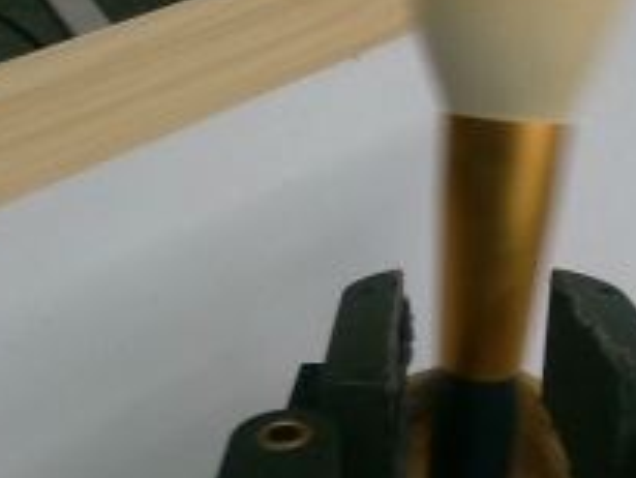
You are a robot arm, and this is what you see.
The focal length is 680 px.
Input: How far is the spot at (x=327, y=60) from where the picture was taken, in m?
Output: 0.334
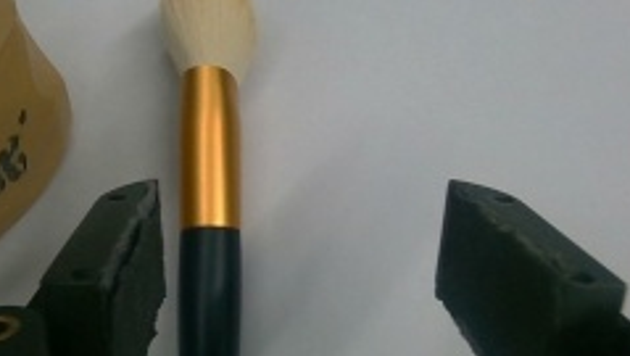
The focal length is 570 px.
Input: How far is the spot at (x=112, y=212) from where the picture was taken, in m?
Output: 0.089
